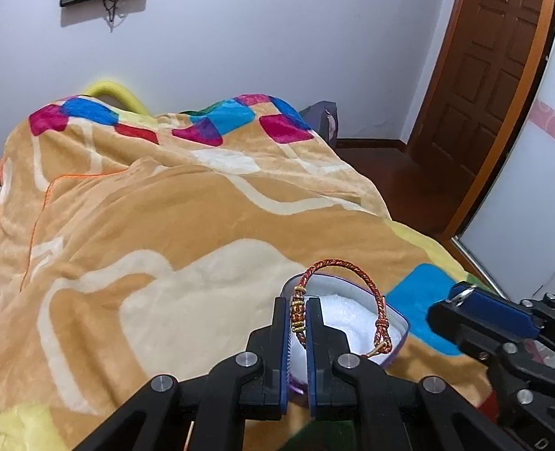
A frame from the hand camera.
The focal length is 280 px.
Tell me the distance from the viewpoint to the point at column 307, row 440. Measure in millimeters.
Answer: The depth is 135mm.
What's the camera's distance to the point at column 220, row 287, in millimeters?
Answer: 228mm from the camera.
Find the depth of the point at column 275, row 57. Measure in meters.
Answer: It's about 1.256m away.
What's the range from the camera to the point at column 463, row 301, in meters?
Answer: I'd estimate 0.122m.
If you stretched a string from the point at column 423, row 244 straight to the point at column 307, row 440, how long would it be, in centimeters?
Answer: Straight line: 25.5cm.
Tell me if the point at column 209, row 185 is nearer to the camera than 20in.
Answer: yes
